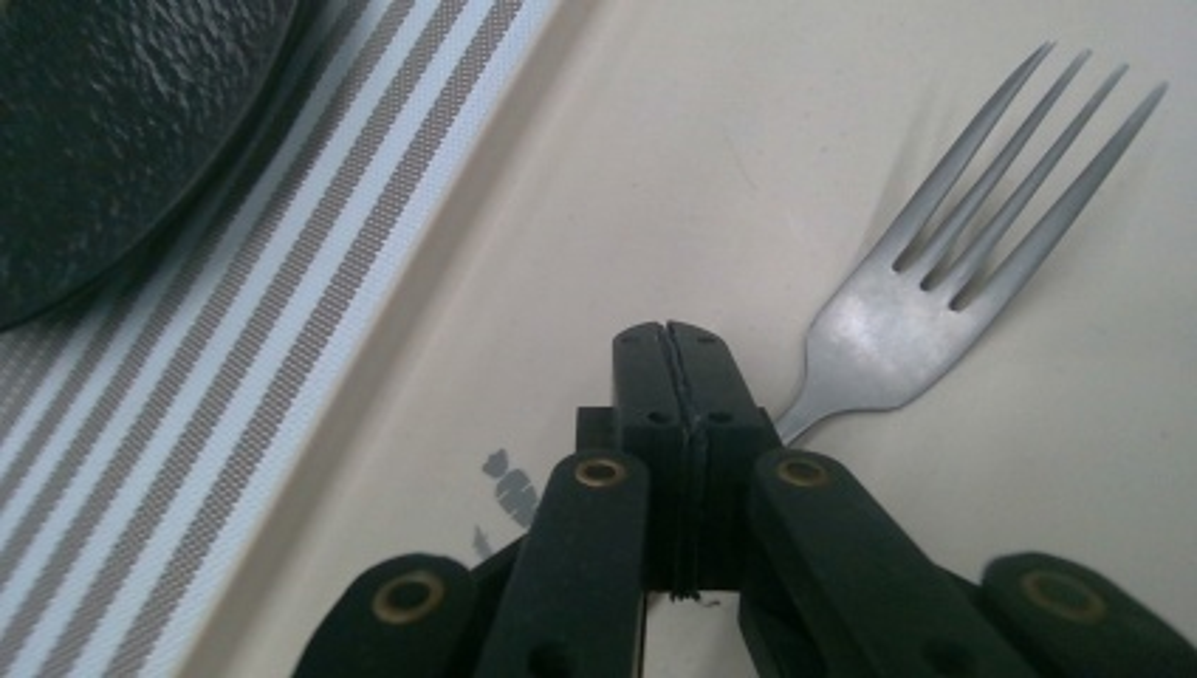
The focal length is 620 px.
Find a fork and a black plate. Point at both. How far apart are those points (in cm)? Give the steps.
Fork: pixel (913, 309), depth ≈ 11.1 cm
Black plate: pixel (134, 77), depth ≈ 23.8 cm
Difference across the image ≈ 25.8 cm
Depth difference = 23.8 - 11.1 = 12.7 cm
Distance = √(difference across the image² + depth difference²) = √(25.8² + 12.7²) = 28.8 cm
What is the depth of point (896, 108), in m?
0.12
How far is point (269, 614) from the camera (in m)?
0.14
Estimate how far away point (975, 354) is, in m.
0.10
